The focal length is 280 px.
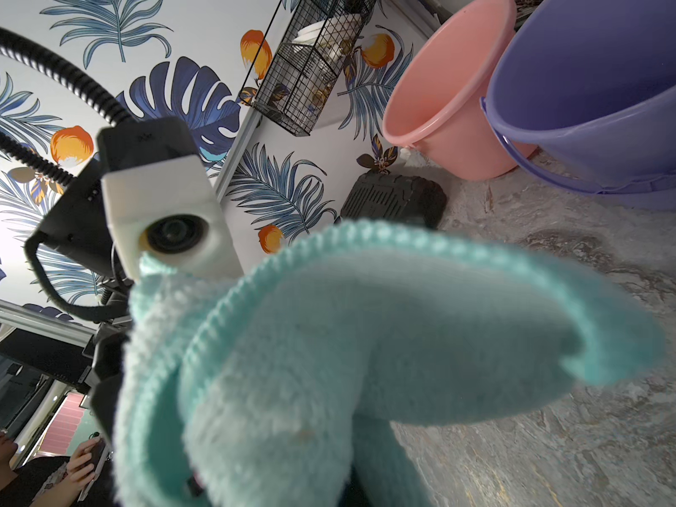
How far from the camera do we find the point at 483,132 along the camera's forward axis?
437 millimetres

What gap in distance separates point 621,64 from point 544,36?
9.3 centimetres

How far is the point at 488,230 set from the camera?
0.50m

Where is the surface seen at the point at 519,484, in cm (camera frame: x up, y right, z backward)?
(-23.6, 19.5, -34.0)

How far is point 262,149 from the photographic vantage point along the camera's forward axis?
69.9 centimetres

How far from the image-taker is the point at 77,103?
0.53 meters

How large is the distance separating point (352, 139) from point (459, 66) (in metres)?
0.30

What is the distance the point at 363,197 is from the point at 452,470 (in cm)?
53.6

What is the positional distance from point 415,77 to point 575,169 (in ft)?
1.09

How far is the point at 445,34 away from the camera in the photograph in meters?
0.49

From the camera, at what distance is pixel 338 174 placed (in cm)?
78.9

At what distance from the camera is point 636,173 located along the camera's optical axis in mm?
286

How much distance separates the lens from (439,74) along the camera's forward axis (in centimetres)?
54.0

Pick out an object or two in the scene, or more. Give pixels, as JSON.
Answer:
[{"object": "cloth", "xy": [347, 350]}]

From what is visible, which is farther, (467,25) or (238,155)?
(238,155)

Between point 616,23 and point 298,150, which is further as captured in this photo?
point 298,150

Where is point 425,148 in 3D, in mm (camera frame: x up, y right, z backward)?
(160, 138, -479)

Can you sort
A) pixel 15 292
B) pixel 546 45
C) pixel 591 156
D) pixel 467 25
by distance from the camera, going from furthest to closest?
pixel 15 292 > pixel 467 25 > pixel 546 45 > pixel 591 156
